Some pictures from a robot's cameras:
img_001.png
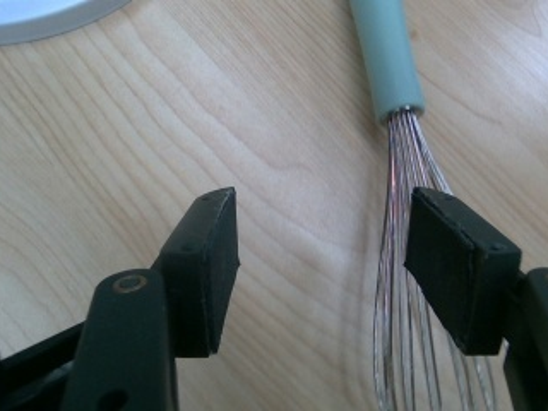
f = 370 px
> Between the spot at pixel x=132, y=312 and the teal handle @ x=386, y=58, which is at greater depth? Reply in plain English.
Depth comparison of the spot at pixel x=132, y=312 and the teal handle @ x=386, y=58: the farther is the teal handle @ x=386, y=58.
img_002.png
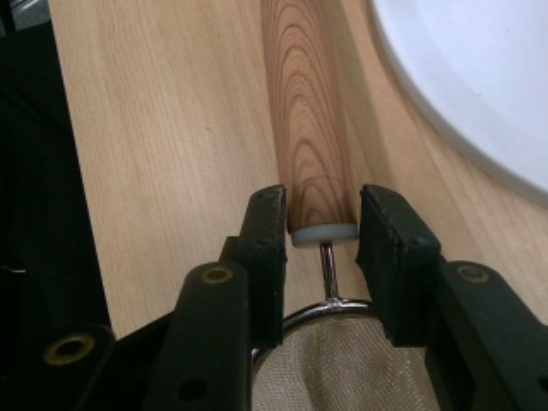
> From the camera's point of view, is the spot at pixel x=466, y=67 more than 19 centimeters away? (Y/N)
N
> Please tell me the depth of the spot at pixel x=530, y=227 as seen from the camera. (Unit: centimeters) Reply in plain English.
In camera coordinates, the spot at pixel x=530, y=227 has a depth of 10.7 centimeters.
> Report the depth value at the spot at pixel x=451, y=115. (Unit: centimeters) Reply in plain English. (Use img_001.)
From the lens, the spot at pixel x=451, y=115 is about 18.6 centimeters away.
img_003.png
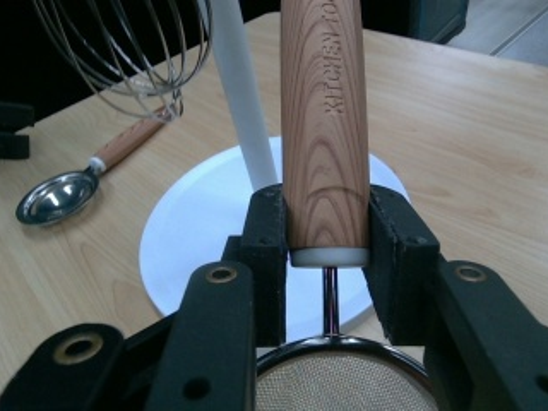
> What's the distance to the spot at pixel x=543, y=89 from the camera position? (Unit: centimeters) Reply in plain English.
As far as I can tell, the spot at pixel x=543, y=89 is 36.2 centimeters from the camera.
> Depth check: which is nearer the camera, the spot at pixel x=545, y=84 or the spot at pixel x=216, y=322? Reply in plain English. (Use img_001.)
Between the spot at pixel x=545, y=84 and the spot at pixel x=216, y=322, the one closer to the camera is the spot at pixel x=216, y=322.
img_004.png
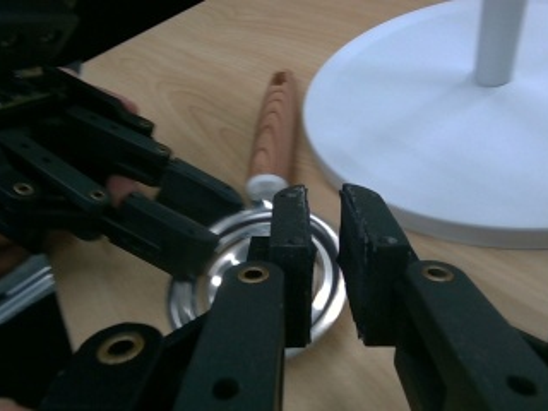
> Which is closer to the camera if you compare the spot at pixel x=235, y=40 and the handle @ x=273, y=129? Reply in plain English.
Looking at the spot at pixel x=235, y=40 and the handle @ x=273, y=129, the camera sits closer to the handle @ x=273, y=129.
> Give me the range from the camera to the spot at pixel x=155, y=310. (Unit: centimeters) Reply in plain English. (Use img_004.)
Looking through the camera, the spot at pixel x=155, y=310 is about 16.8 centimeters away.
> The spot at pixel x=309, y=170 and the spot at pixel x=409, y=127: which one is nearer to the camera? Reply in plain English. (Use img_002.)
Depth-wise, of the spot at pixel x=309, y=170 and the spot at pixel x=409, y=127, the nearer is the spot at pixel x=309, y=170.
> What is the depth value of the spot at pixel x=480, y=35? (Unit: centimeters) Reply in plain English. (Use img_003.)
The distance from the camera to the spot at pixel x=480, y=35 comes out to 188.7 centimeters.
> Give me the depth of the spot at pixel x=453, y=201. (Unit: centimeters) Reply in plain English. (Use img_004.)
The spot at pixel x=453, y=201 is at a depth of 14.6 centimeters.
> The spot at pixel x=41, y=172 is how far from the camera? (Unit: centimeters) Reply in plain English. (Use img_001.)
The distance from the camera to the spot at pixel x=41, y=172 is 16.8 centimeters.
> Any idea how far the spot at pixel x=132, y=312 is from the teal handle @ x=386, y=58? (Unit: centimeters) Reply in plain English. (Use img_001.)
The distance from the spot at pixel x=132, y=312 to the teal handle @ x=386, y=58 is 15.1 centimeters.
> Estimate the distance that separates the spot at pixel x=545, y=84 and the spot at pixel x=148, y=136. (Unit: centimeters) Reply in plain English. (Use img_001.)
The direct distance between the spot at pixel x=545, y=84 and the spot at pixel x=148, y=136 works out to 21.1 centimeters.
